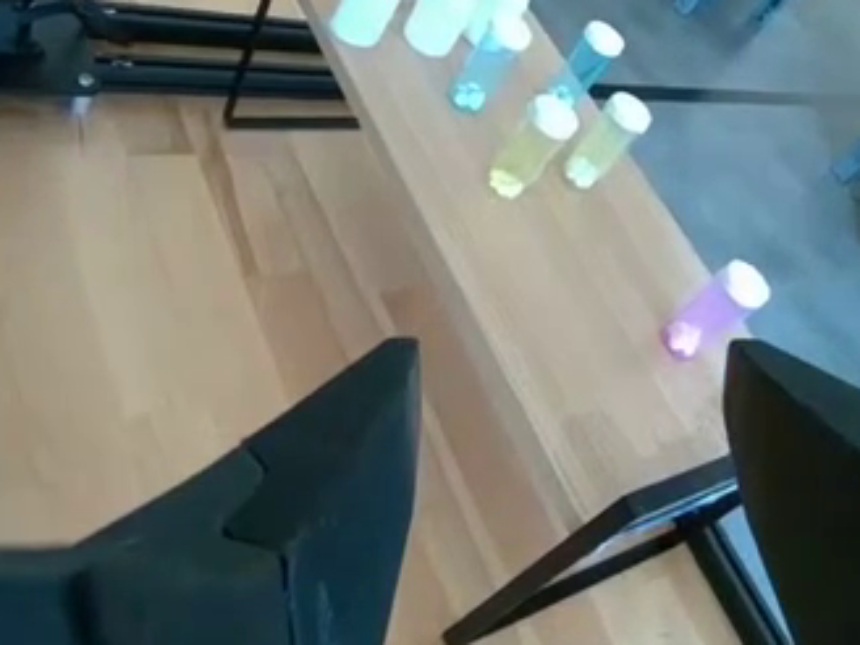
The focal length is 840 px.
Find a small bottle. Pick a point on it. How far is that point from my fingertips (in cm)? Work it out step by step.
Where the fingertips would meet: at (562, 389), depth ≈ 10.9 cm
Small bottle: at (546, 127), depth ≈ 44.9 cm
Forward = object depth - fingertip depth = 44.9 - 10.9 = 34.0 cm
Right of the fingertips ≈ 2.5 cm
Down from the fingertips ≈ -8.2 cm
Distance = sqrt(forward^2 + right^2 + down^2) = sqrt(34.0^2 + 2.5^2 + (-8.2)^2) = 35.1 cm
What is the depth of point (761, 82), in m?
3.533
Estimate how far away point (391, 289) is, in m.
0.604
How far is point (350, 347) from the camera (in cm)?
55.5
